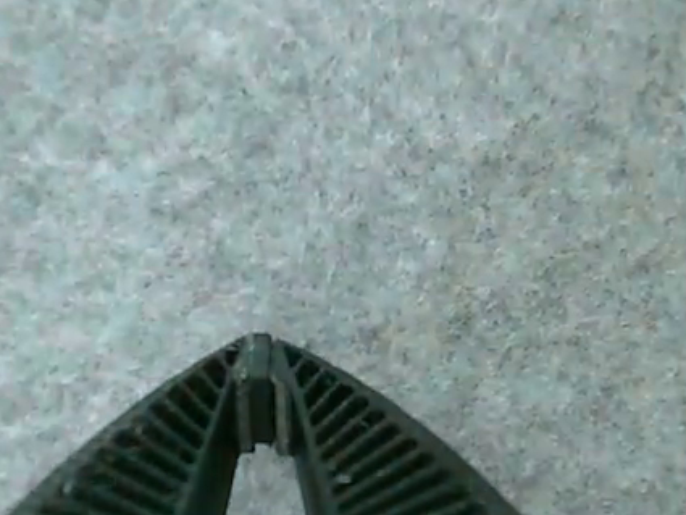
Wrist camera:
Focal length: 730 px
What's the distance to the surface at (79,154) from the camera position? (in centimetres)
roughly 12.2 centimetres
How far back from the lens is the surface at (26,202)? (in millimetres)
roughly 122 millimetres
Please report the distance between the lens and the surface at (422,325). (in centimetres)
roughly 13.7 centimetres
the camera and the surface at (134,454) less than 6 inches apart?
yes
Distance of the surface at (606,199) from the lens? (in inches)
roughly 5.5 inches
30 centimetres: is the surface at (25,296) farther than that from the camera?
no
